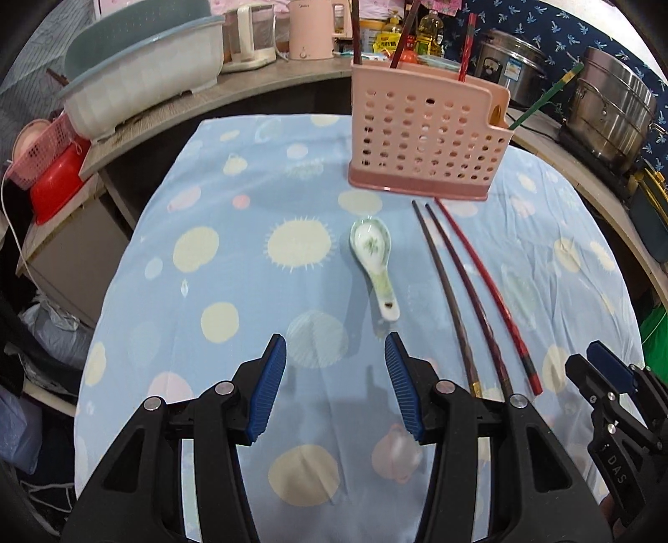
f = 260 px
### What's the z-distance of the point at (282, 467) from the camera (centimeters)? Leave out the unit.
13

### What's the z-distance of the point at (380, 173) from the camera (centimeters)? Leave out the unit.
28

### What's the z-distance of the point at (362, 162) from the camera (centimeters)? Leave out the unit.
27

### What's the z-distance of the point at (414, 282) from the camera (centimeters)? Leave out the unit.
22

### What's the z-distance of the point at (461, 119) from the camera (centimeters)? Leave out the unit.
20

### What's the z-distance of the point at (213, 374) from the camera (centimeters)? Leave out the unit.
17

